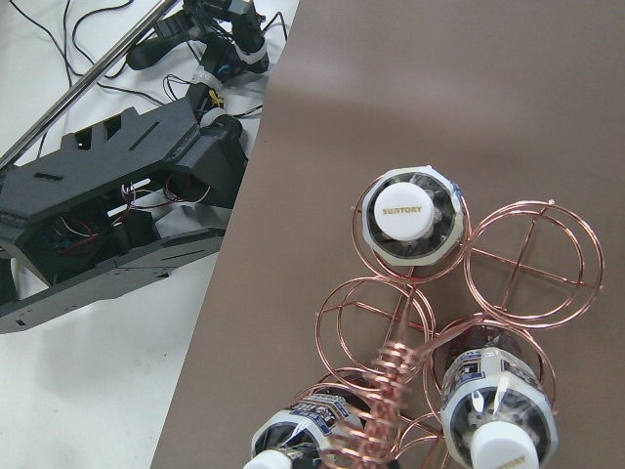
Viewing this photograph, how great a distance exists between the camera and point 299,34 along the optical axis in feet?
1.642

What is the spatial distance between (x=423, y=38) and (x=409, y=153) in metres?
0.118

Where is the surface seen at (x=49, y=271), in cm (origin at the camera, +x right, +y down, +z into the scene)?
(-32.4, 4.2, 55.8)

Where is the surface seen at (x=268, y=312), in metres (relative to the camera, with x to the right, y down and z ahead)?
(-0.049, 0.081, 0.493)

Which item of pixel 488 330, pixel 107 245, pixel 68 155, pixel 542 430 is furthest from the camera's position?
pixel 107 245

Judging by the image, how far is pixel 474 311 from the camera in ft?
1.411

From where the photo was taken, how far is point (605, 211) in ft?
1.314

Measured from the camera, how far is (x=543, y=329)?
41.1cm

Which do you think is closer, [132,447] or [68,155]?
[68,155]

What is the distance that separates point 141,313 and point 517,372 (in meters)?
0.518

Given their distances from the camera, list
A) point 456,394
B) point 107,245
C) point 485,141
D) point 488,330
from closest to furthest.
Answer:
point 456,394 → point 488,330 → point 485,141 → point 107,245

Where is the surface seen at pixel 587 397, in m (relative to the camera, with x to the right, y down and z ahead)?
(0.241, 0.141, 0.398)

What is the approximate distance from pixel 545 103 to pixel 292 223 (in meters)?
0.271

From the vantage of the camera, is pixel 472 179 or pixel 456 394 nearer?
pixel 456 394

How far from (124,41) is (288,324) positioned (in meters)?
0.492

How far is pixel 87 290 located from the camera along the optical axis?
0.562 metres

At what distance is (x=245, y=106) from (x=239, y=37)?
0.097 meters

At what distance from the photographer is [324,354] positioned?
1.539ft

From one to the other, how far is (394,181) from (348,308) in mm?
186

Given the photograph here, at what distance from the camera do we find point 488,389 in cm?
27.6

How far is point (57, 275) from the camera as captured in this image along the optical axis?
1.861 ft

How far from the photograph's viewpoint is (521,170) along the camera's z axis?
0.424 m

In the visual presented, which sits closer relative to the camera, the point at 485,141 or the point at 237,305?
the point at 485,141
